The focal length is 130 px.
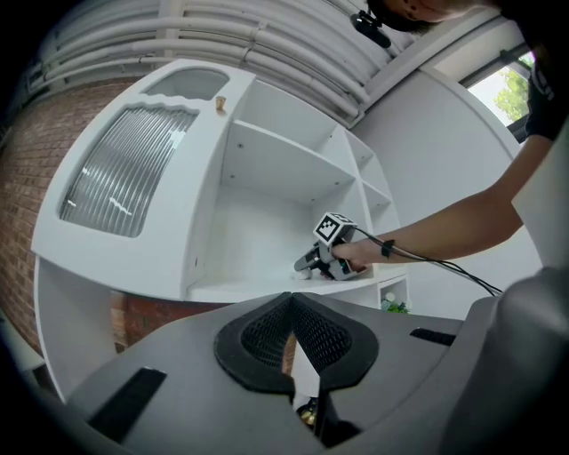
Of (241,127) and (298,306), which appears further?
(241,127)

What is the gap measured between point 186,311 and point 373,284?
0.555 metres

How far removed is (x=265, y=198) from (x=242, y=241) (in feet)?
0.589

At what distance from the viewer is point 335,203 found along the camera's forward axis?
1.533ft

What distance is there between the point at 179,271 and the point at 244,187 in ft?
1.248

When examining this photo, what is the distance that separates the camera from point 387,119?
2.698 feet

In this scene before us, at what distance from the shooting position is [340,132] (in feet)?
1.576

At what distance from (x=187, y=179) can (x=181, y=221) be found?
0.183ft

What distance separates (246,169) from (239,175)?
38mm

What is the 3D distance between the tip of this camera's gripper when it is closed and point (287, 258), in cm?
36.0

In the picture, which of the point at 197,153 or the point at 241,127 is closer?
the point at 197,153

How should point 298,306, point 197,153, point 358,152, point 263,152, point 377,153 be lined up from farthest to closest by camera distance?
point 377,153 → point 358,152 → point 263,152 → point 197,153 → point 298,306

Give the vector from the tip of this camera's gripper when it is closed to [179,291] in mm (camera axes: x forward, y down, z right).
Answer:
(-1, 13, -121)

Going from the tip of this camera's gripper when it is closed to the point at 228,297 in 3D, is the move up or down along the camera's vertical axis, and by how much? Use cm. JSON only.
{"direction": "down", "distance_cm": 3.4}

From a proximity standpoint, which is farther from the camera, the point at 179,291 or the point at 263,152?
the point at 263,152

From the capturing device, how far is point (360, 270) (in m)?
0.279

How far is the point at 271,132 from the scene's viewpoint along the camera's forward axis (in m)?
0.265

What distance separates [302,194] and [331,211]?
124 mm

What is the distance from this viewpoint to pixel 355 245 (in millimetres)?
266

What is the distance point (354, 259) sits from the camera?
27.1cm

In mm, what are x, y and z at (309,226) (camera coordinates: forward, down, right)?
(554, -2, 90)

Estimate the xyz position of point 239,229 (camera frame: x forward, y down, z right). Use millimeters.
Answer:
(412, 9, -154)

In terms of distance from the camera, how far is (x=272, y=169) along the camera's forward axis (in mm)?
367

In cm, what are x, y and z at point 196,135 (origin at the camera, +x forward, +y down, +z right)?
(16.1, -14.2, -14.3)

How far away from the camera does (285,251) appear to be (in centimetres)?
46.9

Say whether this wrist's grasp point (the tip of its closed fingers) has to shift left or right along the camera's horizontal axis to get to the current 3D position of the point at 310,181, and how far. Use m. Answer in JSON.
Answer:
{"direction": "right", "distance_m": 0.065}

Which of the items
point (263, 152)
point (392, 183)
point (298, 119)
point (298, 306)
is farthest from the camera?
point (392, 183)
